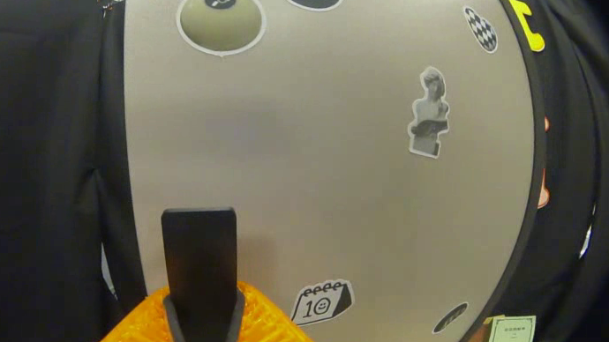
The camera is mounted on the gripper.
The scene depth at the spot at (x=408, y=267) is 18 centimetres.
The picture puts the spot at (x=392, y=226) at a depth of 17 centimetres.
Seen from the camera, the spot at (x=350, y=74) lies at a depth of 16 centimetres.
